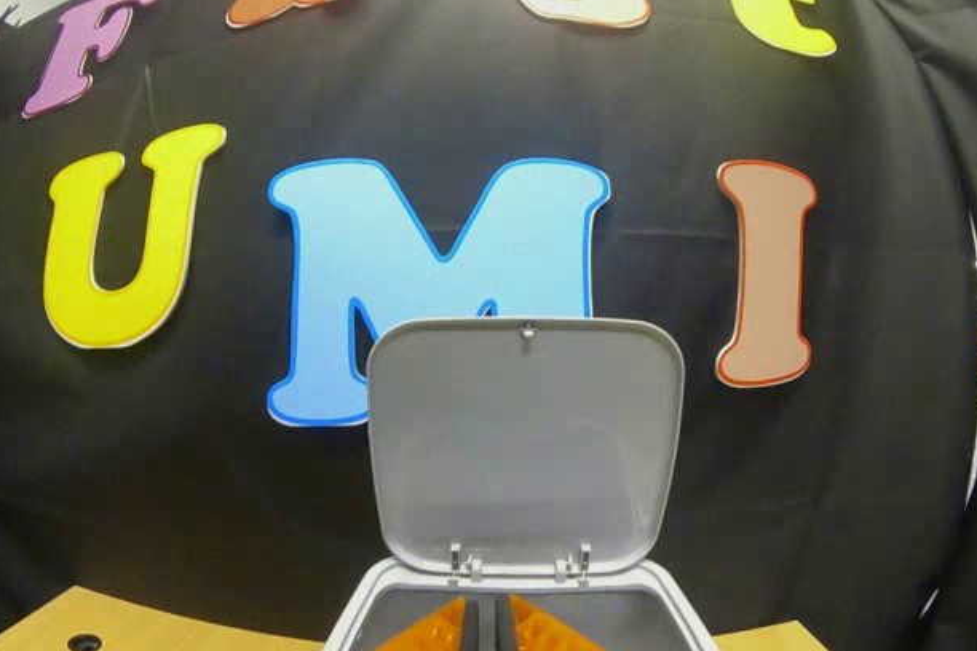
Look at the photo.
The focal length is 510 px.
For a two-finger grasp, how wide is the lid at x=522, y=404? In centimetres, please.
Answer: 19.4 centimetres
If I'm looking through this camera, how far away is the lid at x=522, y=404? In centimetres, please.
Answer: 30.7 centimetres
